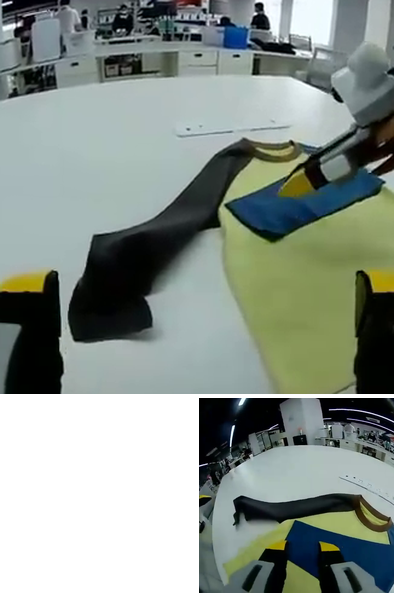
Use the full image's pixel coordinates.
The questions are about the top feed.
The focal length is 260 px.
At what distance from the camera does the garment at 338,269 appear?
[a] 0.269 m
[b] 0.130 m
a
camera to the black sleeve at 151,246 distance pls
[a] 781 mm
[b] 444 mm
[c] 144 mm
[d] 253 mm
d
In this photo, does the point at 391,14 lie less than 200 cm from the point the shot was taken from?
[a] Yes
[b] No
b
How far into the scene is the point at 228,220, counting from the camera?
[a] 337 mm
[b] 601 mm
a
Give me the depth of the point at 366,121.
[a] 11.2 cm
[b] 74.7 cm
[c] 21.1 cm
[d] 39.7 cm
c
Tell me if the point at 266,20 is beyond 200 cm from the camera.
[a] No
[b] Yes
b
